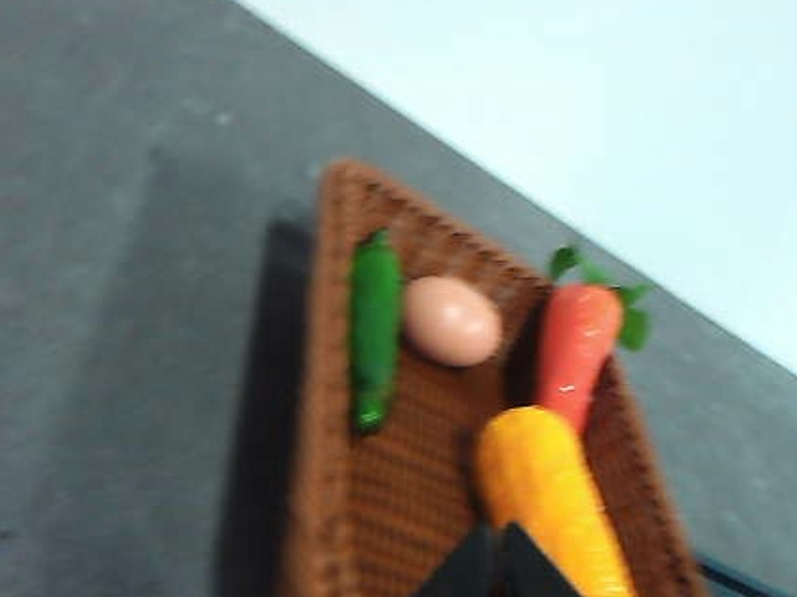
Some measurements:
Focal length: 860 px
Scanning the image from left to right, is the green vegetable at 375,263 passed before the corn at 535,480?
yes
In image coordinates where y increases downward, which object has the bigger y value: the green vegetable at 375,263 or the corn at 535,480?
the corn
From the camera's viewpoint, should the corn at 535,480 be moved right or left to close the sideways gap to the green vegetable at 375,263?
left
